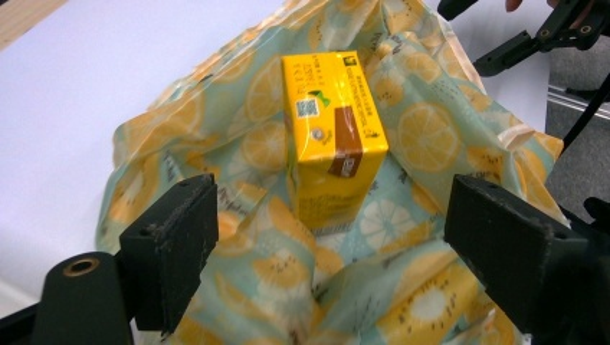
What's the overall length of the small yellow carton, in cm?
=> 10.0cm
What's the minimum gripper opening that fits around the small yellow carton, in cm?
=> 3.9cm
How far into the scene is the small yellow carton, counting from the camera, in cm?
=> 13.2cm
